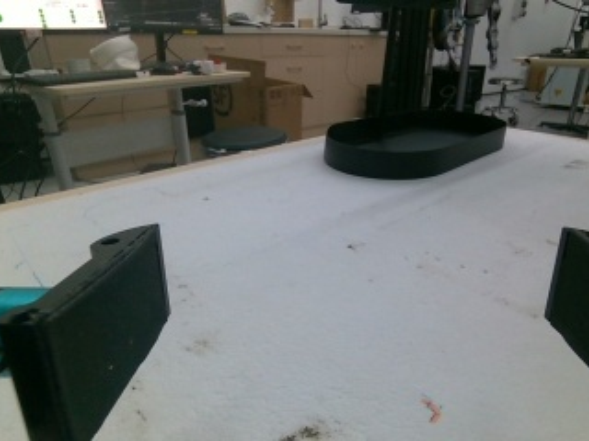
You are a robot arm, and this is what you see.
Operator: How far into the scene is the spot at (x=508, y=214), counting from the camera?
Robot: ~32.6 centimeters.
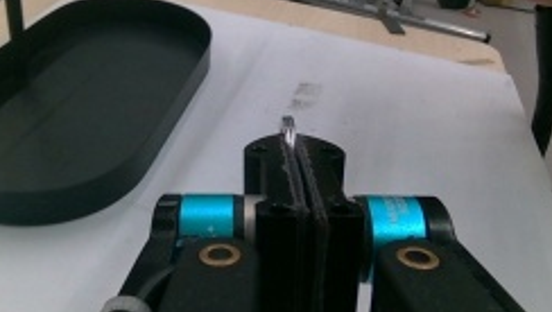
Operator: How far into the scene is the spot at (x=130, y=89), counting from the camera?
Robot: ~41.7 centimeters.
